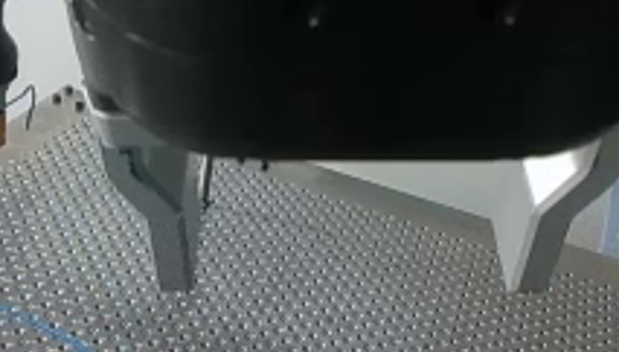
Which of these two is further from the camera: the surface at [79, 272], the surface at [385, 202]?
The surface at [385, 202].

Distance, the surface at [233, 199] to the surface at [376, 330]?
About 23.6 centimetres.

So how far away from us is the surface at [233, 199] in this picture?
About 95.6 centimetres.

